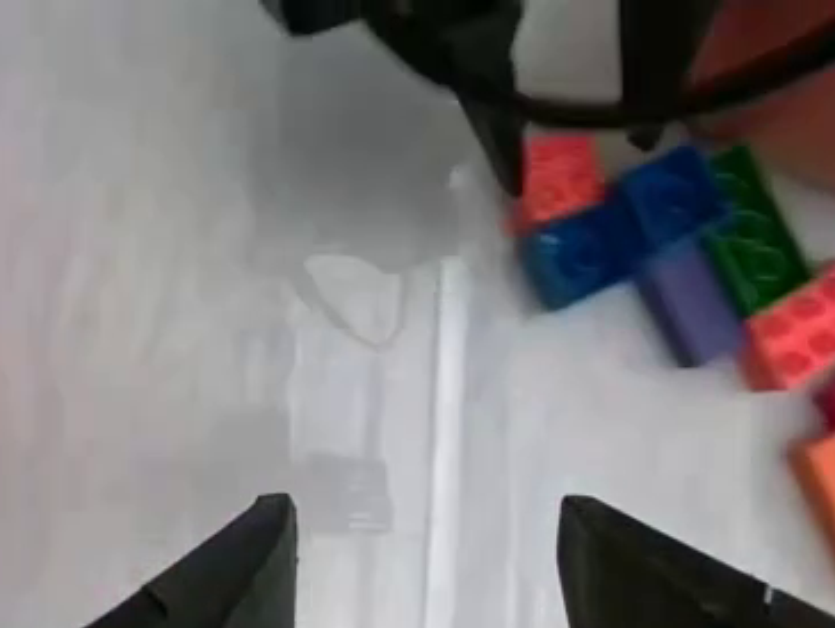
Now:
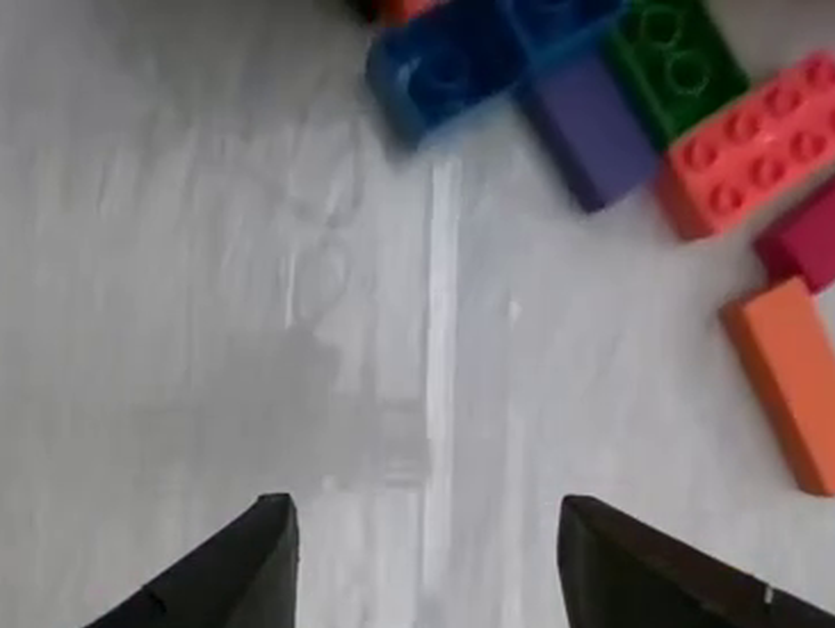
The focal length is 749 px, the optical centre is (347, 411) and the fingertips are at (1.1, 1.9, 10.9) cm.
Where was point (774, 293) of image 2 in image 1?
[832, 438]
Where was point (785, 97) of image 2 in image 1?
out of view
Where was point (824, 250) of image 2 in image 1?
out of view
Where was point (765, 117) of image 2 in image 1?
[824, 300]
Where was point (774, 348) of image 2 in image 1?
[831, 482]
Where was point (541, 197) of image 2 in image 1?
[649, 355]
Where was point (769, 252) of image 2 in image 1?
[827, 405]
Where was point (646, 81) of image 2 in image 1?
[736, 268]
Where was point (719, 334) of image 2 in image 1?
[787, 470]
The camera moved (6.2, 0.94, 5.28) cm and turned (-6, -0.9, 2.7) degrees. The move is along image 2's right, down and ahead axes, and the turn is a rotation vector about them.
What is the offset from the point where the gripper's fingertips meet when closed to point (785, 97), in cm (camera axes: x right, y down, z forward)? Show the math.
Same point in image 1: out of view, so can't triangulate
Estimated depth: about 23.4 cm
Right of the camera: about 13.9 cm
Down from the camera: about -10.0 cm
From the fingertips = (right, down, depth) - fingertips = (13.9, -10.0, 23.4) - (1.1, 1.9, 10.9) = (12.8, -11.9, 12.5) cm
Between the fingers? no
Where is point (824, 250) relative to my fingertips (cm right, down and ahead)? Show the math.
Same point in image 1: out of view, so can't triangulate
Estimated depth: about 24.4 cm
Right of the camera: about 15.8 cm
Down from the camera: about -5.3 cm
From the fingertips = (right, down, depth) - fingertips = (15.8, -5.3, 24.4) - (1.1, 1.9, 10.9) = (14.7, -7.2, 13.5) cm
Between the fingers? no
